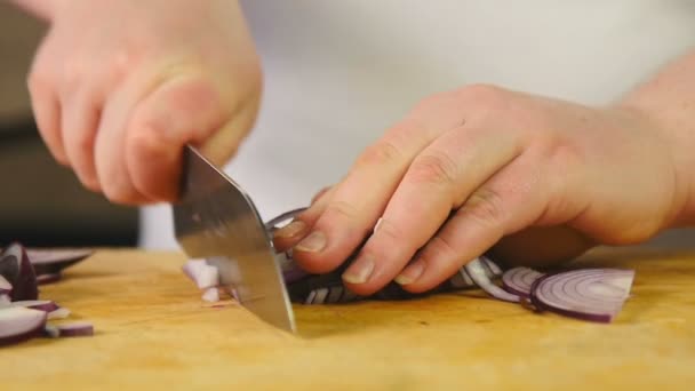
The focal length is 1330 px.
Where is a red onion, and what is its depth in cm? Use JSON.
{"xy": [584, 293], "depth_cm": 56.2}
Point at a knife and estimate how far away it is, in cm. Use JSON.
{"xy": [231, 239], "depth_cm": 57.7}
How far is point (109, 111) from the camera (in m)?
0.614
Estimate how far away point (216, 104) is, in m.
0.608
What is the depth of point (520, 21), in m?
0.780
